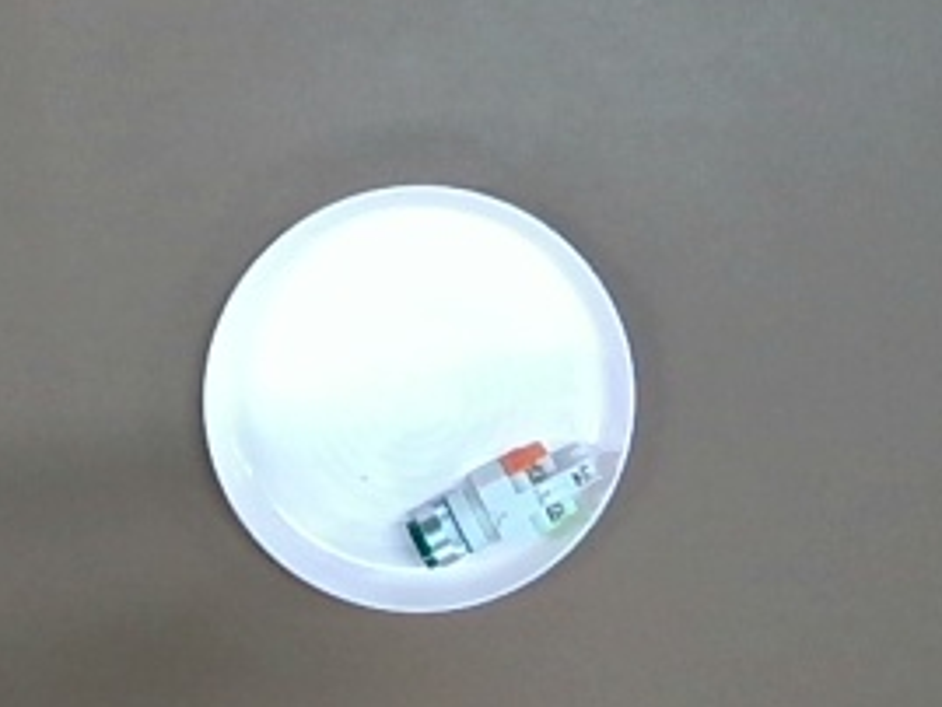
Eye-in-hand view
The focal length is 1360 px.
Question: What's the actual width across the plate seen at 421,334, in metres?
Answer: 0.179 metres

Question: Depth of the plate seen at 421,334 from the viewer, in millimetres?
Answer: 572 millimetres

